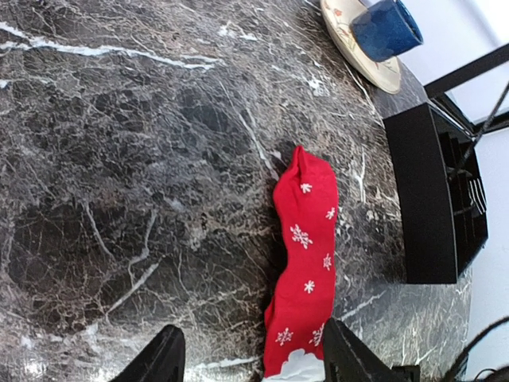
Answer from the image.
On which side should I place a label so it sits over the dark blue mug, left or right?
right
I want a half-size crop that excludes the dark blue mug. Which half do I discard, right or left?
right
